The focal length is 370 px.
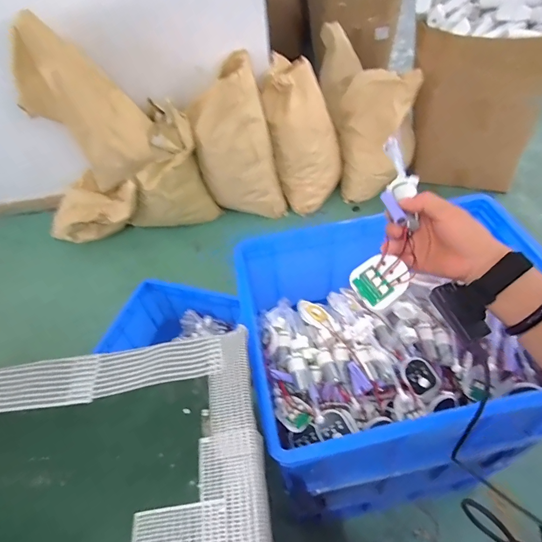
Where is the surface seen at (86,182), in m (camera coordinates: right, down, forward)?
(-0.836, -0.400, 1.687)

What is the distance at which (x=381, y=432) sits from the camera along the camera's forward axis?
1.612ft

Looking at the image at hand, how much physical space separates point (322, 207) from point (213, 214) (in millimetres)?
541

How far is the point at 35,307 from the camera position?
178.1 cm

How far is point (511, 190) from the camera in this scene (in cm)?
169.6

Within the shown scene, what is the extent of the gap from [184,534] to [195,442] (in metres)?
0.091

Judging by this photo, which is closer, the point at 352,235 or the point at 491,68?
the point at 352,235

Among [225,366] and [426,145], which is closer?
[225,366]

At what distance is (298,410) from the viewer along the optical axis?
0.586 m

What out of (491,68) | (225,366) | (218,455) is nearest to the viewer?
(218,455)

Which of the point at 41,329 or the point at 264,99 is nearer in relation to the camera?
the point at 264,99

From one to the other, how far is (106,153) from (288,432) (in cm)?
138.2

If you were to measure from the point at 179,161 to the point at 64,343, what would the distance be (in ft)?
3.297

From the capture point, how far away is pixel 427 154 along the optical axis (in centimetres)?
173.5

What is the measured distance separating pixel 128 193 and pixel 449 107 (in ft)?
4.603

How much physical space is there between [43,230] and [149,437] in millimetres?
1762

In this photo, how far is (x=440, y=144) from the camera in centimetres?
168.5

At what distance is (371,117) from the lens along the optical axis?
5.313 ft

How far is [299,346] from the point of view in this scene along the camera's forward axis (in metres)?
0.631

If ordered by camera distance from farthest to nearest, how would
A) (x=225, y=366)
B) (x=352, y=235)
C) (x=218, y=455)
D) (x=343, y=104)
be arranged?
1. (x=343, y=104)
2. (x=352, y=235)
3. (x=225, y=366)
4. (x=218, y=455)

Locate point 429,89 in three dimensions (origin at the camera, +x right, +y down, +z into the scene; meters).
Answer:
(0.647, -0.743, 1.525)

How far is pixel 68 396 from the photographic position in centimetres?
48.4

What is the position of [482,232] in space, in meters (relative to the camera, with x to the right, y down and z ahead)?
(0.219, -0.039, 0.387)
